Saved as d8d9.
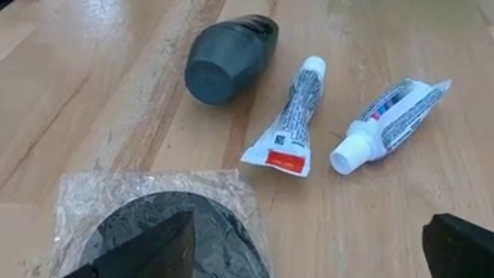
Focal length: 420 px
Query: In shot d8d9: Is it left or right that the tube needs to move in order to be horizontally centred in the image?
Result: left
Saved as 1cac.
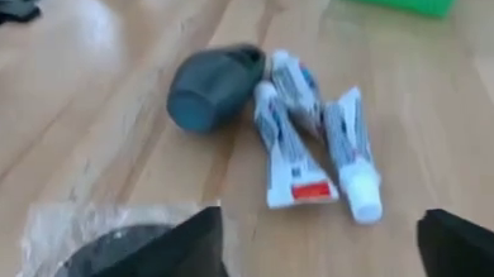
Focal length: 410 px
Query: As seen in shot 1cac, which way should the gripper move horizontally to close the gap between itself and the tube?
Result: right
